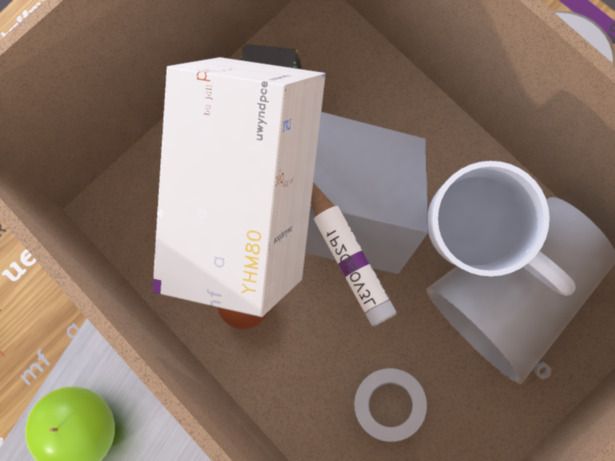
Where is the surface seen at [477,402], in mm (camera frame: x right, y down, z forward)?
(125, 126, 672)

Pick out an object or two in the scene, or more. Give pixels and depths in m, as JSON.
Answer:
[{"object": "box", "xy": [235, 182], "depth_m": 0.491}]

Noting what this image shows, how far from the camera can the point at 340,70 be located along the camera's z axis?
739 millimetres

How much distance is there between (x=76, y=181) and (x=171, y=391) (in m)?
0.291

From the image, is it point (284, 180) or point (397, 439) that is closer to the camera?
point (284, 180)

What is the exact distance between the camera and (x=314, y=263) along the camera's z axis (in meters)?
0.707

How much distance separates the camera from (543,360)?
26.56 inches

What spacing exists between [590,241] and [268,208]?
0.246 m

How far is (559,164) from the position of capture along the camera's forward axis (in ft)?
2.116

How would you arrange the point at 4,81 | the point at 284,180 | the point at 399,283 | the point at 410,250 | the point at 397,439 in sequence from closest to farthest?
the point at 284,180, the point at 4,81, the point at 410,250, the point at 397,439, the point at 399,283

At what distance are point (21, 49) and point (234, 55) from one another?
0.240m

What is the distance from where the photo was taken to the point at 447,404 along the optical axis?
2.212 ft

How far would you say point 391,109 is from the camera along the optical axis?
28.67 inches

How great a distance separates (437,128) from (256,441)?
28.4cm

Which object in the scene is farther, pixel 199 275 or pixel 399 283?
pixel 399 283

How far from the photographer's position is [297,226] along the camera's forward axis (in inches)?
21.32

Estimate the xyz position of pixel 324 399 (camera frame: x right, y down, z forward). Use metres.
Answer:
(0.013, 0.127, 0.683)

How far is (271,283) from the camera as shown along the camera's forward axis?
20.19 inches
